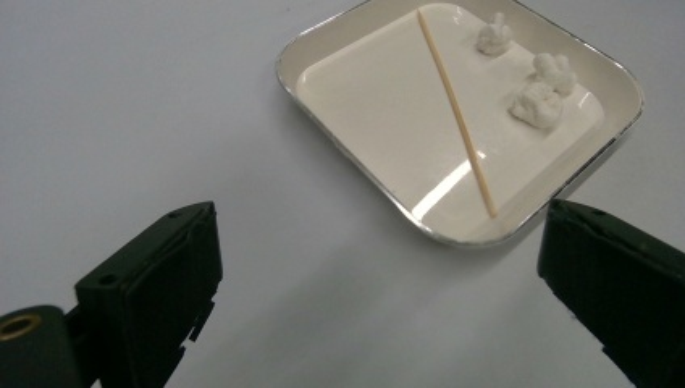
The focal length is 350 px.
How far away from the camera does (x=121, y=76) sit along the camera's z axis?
0.205m

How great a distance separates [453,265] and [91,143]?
7.52 inches

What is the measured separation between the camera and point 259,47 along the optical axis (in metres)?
0.217

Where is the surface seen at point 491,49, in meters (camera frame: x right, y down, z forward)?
(0.090, -0.087, 0.210)

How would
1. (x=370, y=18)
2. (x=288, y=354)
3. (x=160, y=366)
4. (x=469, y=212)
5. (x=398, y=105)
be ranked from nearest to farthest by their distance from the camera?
(x=160, y=366) < (x=288, y=354) < (x=469, y=212) < (x=398, y=105) < (x=370, y=18)

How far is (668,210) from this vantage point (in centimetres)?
16.6

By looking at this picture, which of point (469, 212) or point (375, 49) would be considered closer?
point (469, 212)

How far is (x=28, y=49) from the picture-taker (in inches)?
8.47

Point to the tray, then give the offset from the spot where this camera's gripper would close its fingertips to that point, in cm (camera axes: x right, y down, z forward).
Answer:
[391,138], offset (1.6, -3.7, 7.0)

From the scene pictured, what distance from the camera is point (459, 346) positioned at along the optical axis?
0.137 m

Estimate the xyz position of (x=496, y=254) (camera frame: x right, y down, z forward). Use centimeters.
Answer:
(6.8, 2.7, 15.5)

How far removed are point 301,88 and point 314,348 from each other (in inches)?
5.35

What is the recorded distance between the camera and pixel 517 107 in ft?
0.606

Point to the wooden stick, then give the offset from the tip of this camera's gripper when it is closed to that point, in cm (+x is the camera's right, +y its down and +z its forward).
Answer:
[456,112], offset (5.2, -5.2, 7.7)

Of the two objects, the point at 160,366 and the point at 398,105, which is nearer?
the point at 160,366

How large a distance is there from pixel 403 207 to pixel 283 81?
8.9 centimetres

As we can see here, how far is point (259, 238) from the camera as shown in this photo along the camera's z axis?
0.158m

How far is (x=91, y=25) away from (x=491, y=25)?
9.94 inches

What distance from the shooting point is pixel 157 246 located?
0.068 meters
